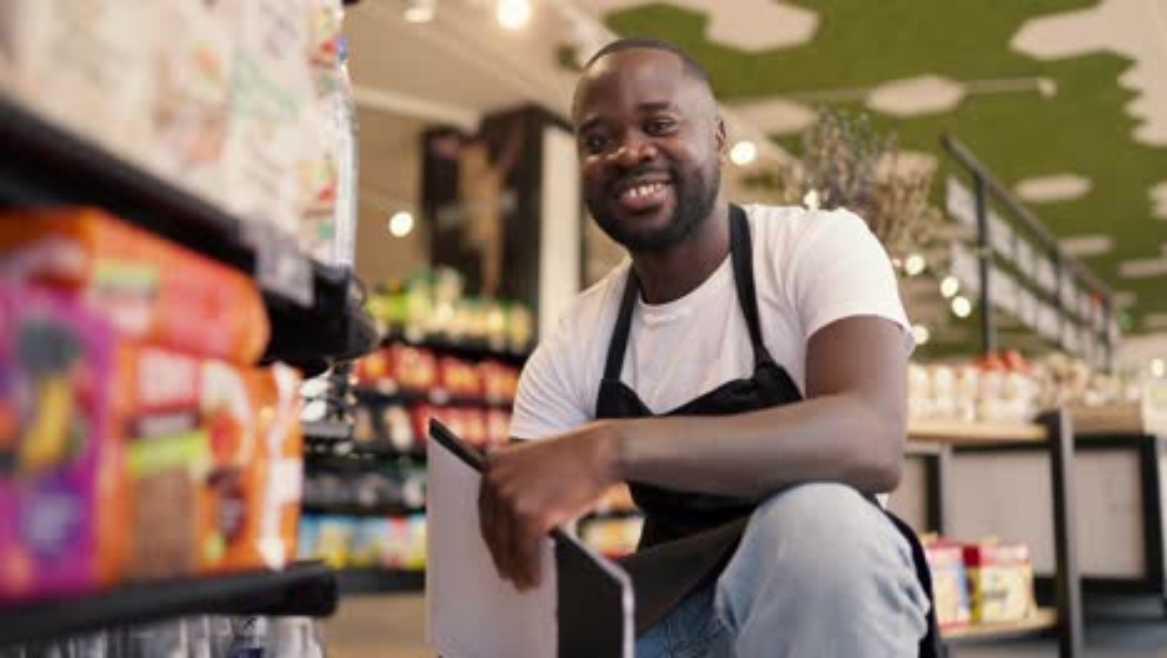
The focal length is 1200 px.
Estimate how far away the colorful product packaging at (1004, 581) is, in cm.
324.8
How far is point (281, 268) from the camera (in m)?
0.953
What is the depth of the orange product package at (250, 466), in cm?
98.6
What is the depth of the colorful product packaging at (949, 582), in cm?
307.4
